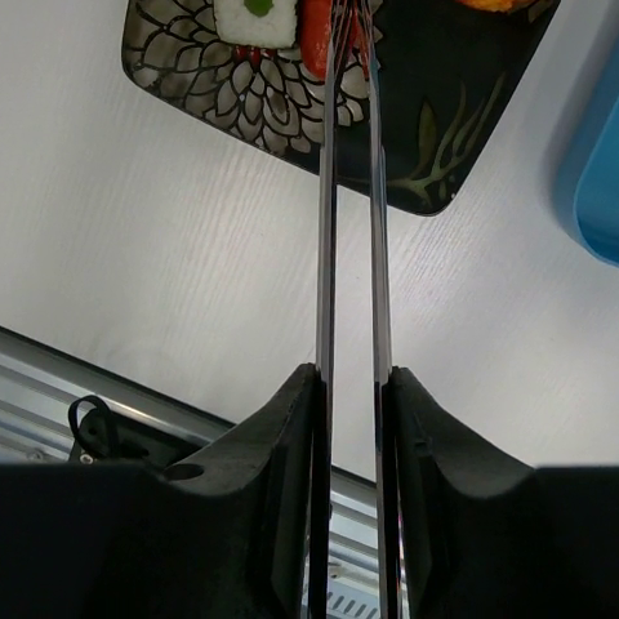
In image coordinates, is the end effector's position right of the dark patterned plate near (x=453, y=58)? nope
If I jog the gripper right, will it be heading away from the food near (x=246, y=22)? yep
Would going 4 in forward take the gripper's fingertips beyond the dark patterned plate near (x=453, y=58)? nope
